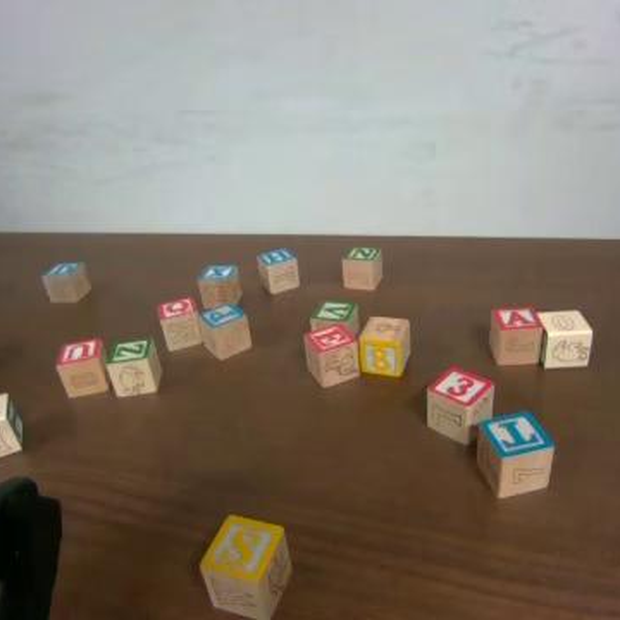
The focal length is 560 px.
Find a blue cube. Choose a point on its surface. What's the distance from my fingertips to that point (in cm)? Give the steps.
Where the fingertips would meet: pixel (319, 513), depth ≈ 9.5 cm
Blue cube: pixel (515, 452), depth ≈ 28.9 cm
Ahead = object depth - fingertip depth = 28.9 - 9.5 = 19.4 cm
Right of the fingertips ≈ 10.1 cm
Down from the fingertips ≈ 4.0 cm
Total distance = sqrt(ahead^2 + right^2 + down^2) = sqrt(19.4^2 + 10.1^2 + 4.0^2) = 22.2 cm
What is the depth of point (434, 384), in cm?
34.6
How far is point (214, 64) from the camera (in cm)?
59.0
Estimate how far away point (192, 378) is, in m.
0.432
